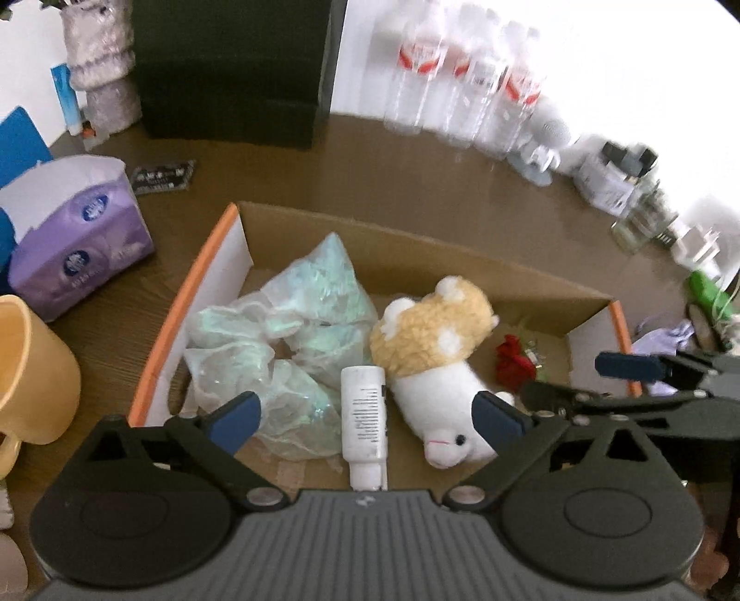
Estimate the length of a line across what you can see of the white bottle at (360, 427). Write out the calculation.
Real size ~ 2.8 cm
Opposite edges: (341, 428), (386, 427)
Size in the image = sqrt((386 - 341)**2 + (428 - 427)**2) = 45 px
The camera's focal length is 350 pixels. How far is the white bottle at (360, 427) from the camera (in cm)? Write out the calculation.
Distance from the camera = focal length * real size / size in the image = 350 * 2.8 / 45 = 21.8 cm
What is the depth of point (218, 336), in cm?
18.2
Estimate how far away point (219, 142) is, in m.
0.386
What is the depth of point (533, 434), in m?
0.081
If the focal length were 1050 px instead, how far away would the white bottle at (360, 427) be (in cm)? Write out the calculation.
Distance from the camera = focal length * real size / size in the image = 1050 * 2.8 / 45 = 65.3 cm
